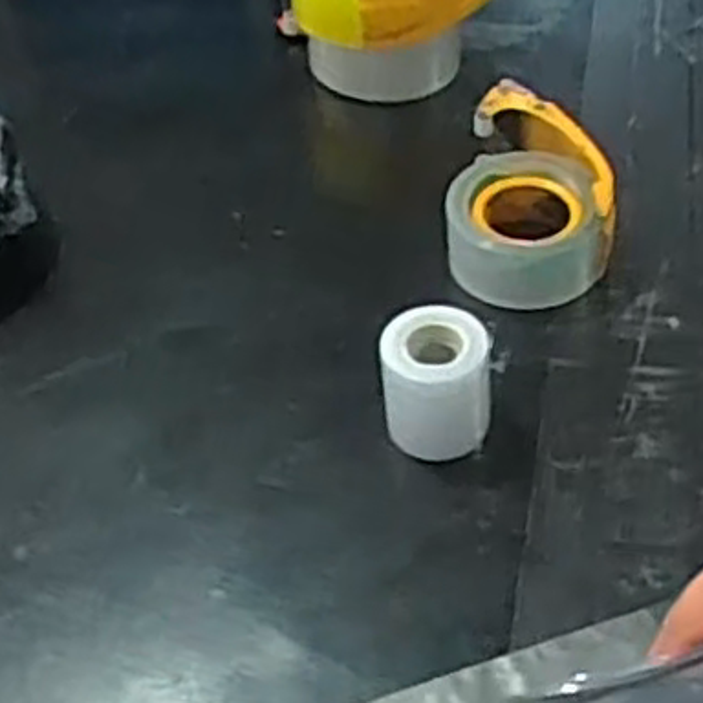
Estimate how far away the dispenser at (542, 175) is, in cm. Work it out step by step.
Edge pixels: (515, 81), (516, 310)
Real size ≈ 15.2 cm
Size in pixels = √((516 - 515)² + (310 - 81)²) = 229 px
Focal length ≈ 1190 px
Distance from the camera = focal length × real size / size in pixels = 1190 × 15.2 / 229 = 79.0 cm
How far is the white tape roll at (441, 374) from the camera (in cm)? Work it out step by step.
Edge pixels: (434, 304), (434, 462)
Real size ≈ 8.9 cm
Size in pixels = 462 - 304 = 158 px
Distance from the camera = focal length × real size / size in pixels = 1190 × 8.9 / 158 = 67.0 cm
